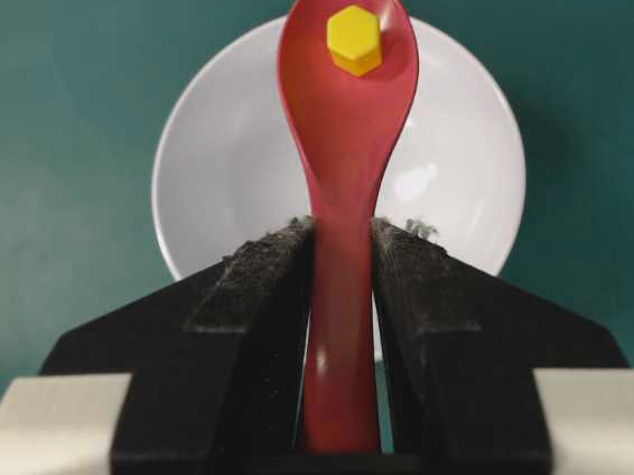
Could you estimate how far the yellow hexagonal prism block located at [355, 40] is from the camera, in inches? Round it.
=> 7
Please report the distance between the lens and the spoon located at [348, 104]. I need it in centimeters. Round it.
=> 18
